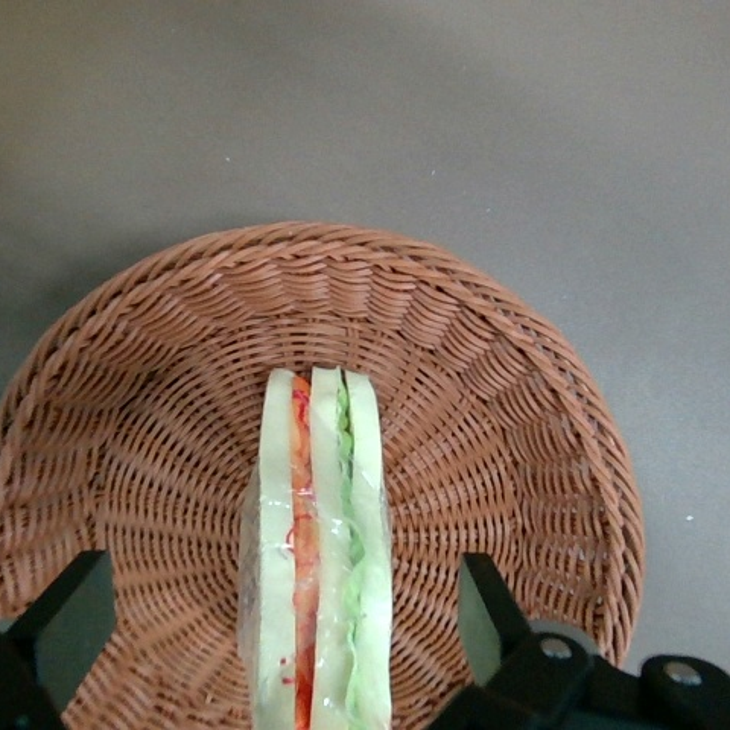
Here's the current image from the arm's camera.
i need the depth for the basket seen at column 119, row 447
=> roughly 29.3 cm
Does the basket lie left or right of the jaws?
=> left
